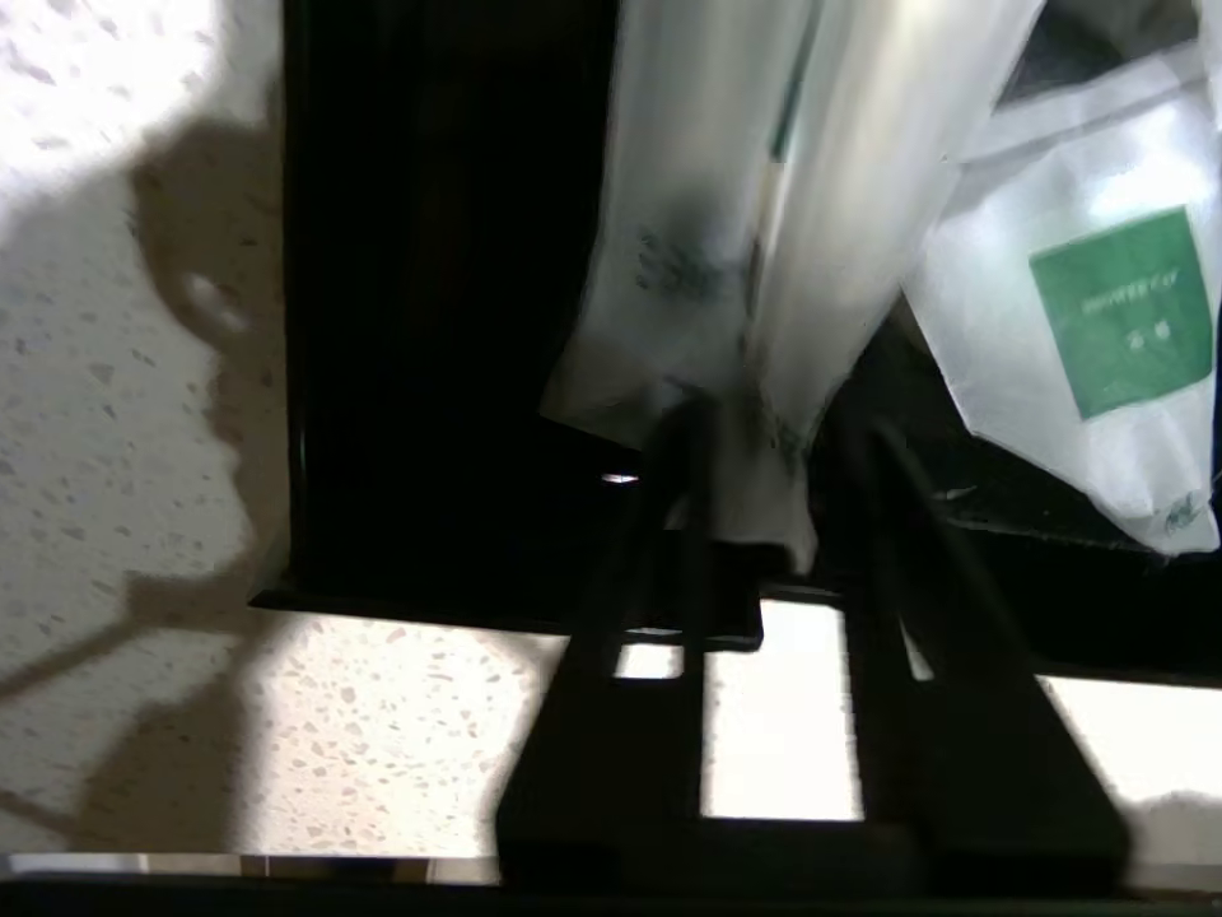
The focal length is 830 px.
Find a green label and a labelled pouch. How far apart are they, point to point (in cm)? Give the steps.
Green label: pixel (1118, 282), depth ≈ 13.6 cm
Labelled pouch: pixel (1067, 278), depth ≈ 13.7 cm
Gap in the image plane ≈ 0.8 cm
Depth gap = 13.7 - 13.6 = 0.1 cm
Distance = sqrt(gap in the image plane^2 + depth gap^2) = sqrt(0.8^2 + 0.1^2) = 0.8 cm
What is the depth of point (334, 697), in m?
0.206
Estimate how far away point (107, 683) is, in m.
0.194
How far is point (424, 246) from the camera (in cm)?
15.2
